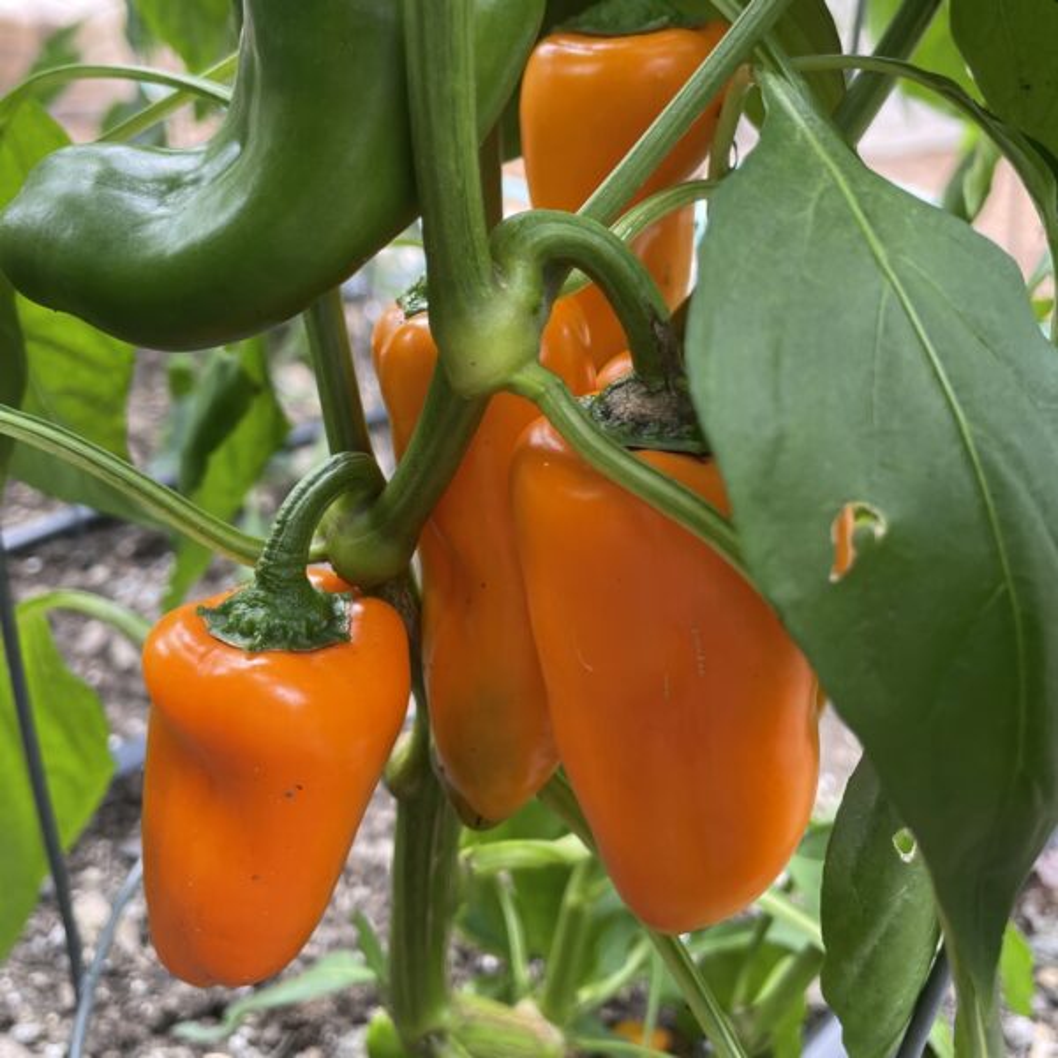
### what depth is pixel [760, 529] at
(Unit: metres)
Around 0.263 m

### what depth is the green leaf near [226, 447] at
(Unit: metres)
Around 0.535 m

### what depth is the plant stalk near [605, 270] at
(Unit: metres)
Around 0.309 m

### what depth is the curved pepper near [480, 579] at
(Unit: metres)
Around 0.349 m

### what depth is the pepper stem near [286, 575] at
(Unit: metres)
Around 0.336 m

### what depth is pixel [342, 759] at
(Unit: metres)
Around 0.332 m

